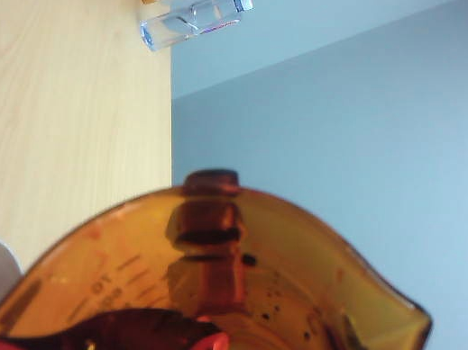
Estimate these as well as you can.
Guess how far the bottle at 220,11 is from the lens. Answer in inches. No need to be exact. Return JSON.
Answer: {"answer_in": 32}
